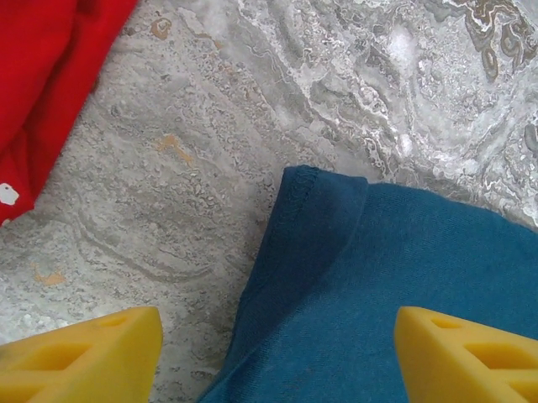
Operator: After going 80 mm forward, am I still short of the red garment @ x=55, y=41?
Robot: Nope.
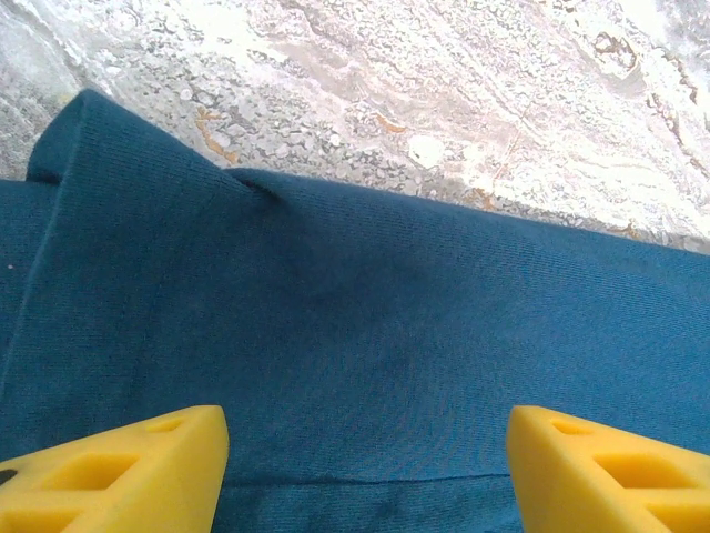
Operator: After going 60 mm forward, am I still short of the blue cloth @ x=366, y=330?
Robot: Nope.
